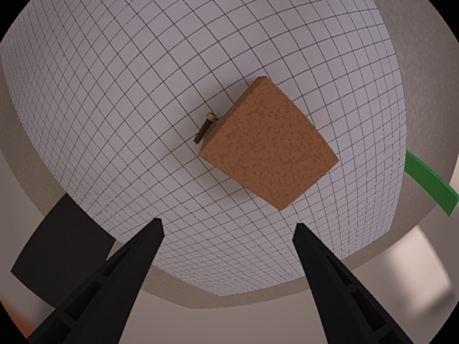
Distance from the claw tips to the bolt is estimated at 11.8 cm.
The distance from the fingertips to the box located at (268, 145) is 9.0 cm.
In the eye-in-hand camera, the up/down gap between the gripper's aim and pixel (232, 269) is 28.5 cm down.
